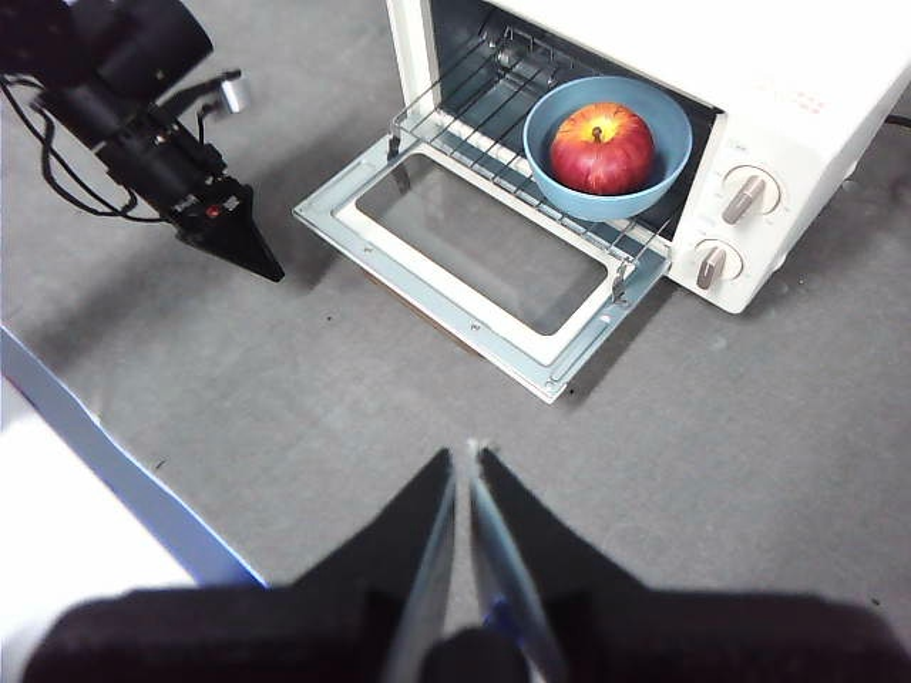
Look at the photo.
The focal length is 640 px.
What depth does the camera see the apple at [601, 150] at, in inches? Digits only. 17.6
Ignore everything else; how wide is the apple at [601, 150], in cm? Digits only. 7.3
